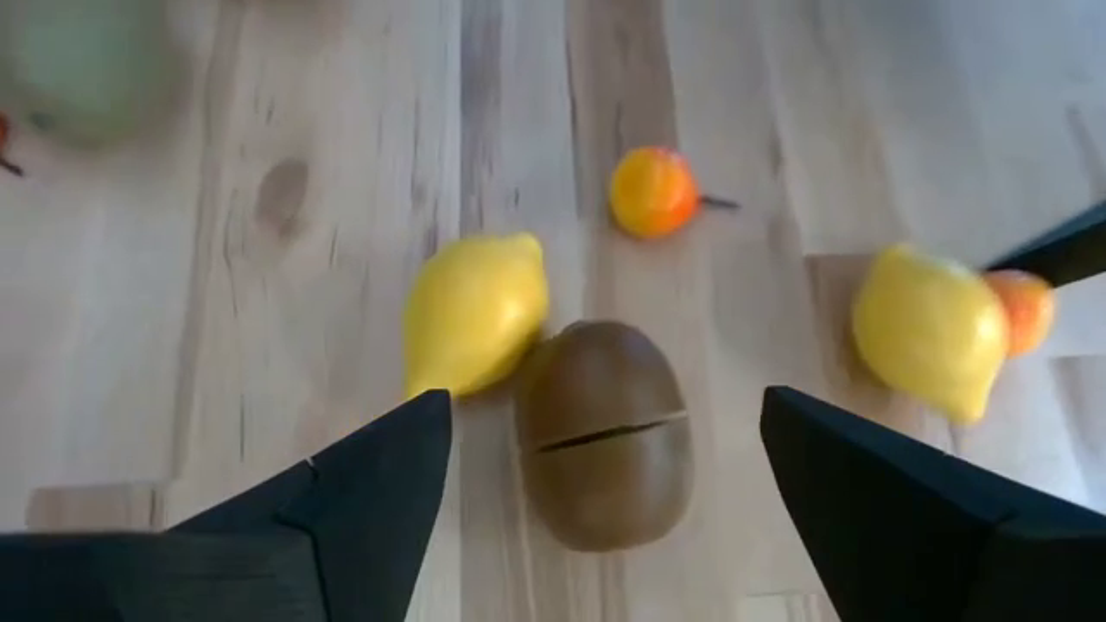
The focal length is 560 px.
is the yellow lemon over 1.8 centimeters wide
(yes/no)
Yes
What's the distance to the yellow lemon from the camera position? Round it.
It's roughly 16 centimeters from the lens.
